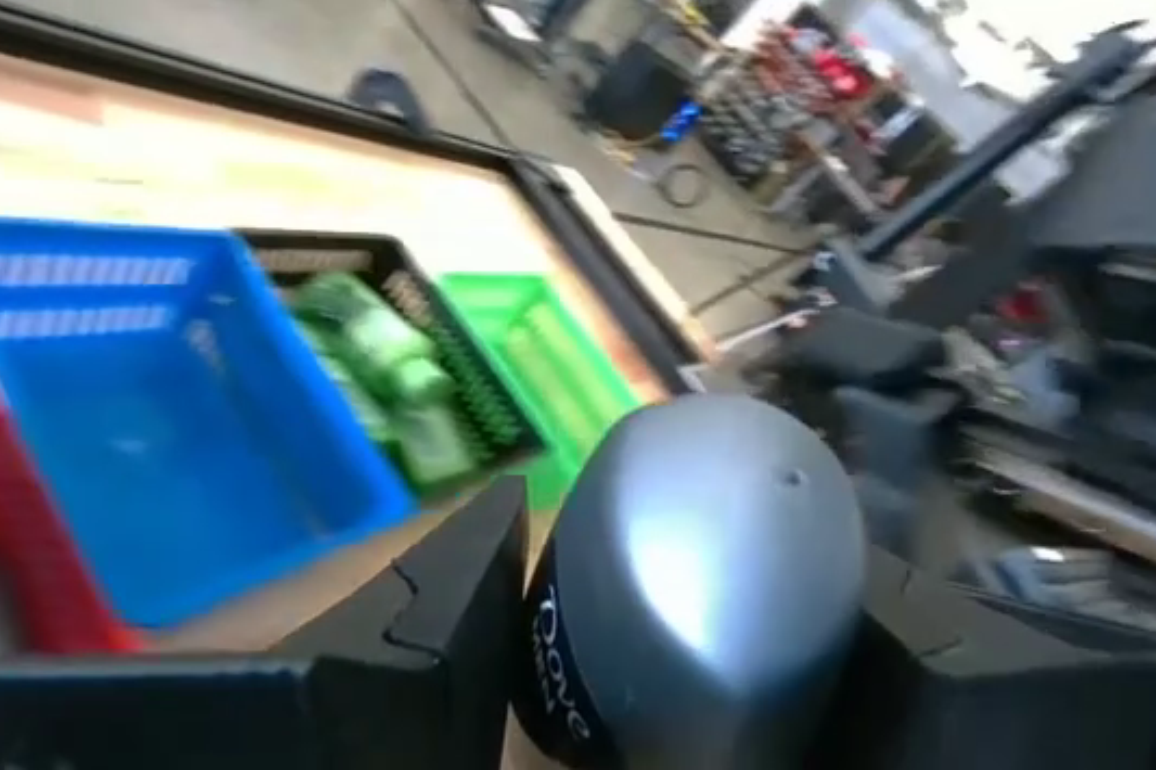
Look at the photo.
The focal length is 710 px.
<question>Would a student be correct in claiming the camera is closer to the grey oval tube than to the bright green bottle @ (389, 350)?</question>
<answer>yes</answer>
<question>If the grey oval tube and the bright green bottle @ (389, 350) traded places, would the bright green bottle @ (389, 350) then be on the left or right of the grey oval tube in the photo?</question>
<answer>right</answer>
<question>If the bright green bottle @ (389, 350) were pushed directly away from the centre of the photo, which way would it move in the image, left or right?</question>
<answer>left</answer>
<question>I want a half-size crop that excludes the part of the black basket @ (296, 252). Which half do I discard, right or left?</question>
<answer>left</answer>
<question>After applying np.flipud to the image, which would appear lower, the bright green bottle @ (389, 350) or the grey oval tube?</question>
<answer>the bright green bottle</answer>
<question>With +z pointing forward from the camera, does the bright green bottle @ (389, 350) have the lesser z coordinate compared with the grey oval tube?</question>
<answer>no</answer>
